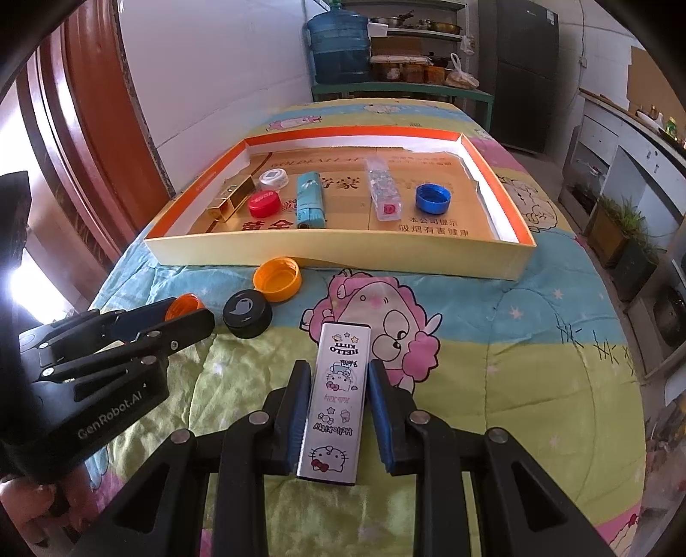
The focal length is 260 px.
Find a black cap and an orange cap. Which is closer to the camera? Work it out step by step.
Black cap: pixel (246, 314), depth ≈ 14.6 cm
Orange cap: pixel (277, 279), depth ≈ 16.8 cm
Comparison: 14.6 < 16.8
Closer to the camera: black cap
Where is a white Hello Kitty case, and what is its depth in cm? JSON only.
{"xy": [329, 449], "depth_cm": 9.5}
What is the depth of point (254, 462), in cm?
5.7
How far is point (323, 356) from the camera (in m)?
0.121
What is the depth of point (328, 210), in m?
0.214
